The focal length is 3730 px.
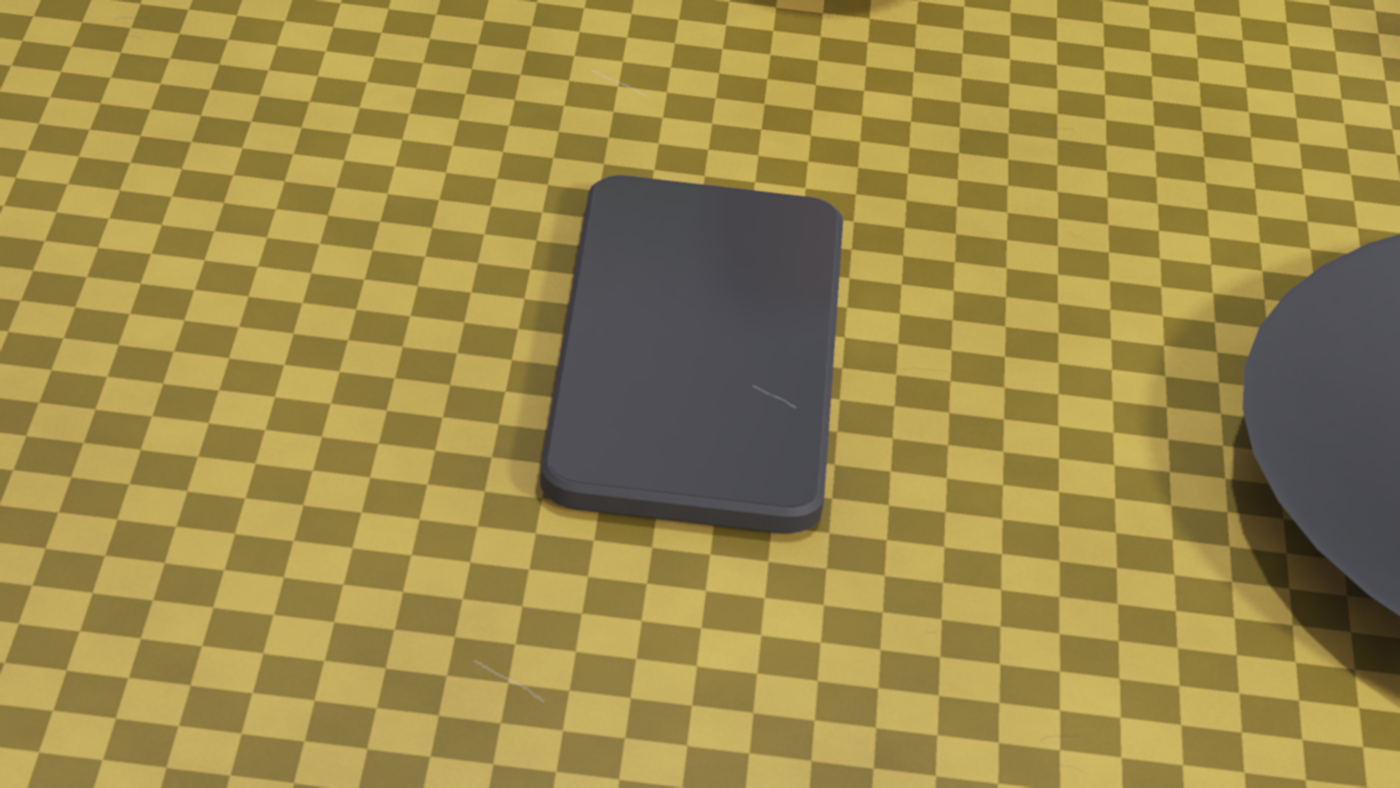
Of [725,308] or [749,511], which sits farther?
[725,308]

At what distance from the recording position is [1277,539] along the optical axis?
36.97 inches

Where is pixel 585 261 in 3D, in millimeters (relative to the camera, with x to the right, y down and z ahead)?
(-31, -35, 997)

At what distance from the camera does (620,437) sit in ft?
3.06

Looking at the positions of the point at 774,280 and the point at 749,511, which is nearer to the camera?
the point at 749,511

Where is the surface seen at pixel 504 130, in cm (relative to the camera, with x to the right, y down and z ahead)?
(-5.6, -7.5, 106.2)

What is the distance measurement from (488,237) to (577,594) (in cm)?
15.5

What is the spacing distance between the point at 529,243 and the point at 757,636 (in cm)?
17.3

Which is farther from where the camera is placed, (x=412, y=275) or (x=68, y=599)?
(x=412, y=275)

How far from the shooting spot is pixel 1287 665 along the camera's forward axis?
0.90 m

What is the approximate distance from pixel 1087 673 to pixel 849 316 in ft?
0.50

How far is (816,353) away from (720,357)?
0.03m

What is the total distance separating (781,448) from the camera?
36.88 inches

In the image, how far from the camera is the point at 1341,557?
0.90 meters

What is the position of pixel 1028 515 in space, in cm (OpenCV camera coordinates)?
(8.3, 3.1, 93.8)

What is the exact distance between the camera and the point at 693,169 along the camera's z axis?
1055 millimetres

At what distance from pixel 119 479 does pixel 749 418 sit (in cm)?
15.9

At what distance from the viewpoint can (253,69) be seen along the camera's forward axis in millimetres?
1077

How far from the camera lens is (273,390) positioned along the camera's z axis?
0.95 metres

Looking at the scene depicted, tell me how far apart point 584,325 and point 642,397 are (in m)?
0.03

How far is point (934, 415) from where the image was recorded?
0.97 metres
